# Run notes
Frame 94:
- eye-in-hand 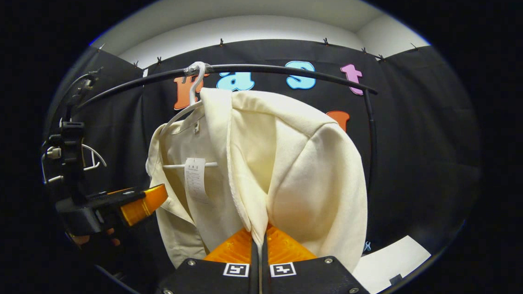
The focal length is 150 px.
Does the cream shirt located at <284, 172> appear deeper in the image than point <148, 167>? no
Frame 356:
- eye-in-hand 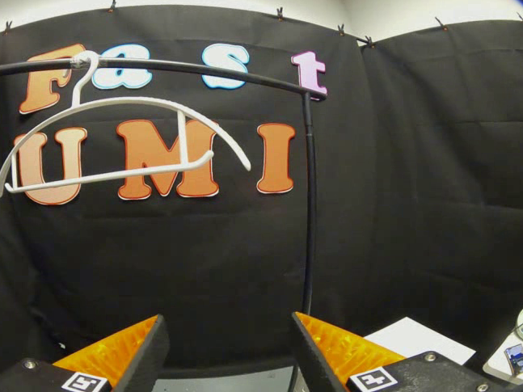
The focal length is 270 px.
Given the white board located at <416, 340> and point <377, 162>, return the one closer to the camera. the white board located at <416, 340>
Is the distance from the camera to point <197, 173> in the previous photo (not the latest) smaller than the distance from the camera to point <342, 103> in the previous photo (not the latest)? yes
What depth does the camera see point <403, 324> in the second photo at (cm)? approx. 84.9cm
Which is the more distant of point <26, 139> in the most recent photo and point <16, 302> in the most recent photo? point <16, 302> in the most recent photo
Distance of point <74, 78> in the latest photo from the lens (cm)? approx. 71.6cm
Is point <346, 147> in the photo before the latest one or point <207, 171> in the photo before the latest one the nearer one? point <346, 147> in the photo before the latest one
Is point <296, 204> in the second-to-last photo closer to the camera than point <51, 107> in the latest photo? yes
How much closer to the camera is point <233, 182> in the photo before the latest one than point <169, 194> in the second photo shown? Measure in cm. 79.2cm
